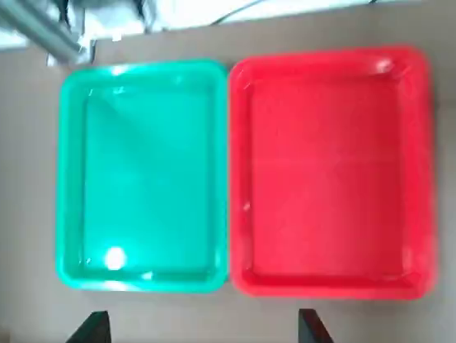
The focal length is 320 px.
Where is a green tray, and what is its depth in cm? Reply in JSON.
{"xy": [142, 182], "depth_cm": 49.3}
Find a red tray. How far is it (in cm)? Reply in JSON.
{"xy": [332, 183], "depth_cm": 45.1}
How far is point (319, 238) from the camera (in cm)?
44.9
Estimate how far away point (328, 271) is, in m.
0.444
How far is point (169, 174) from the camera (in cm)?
48.7
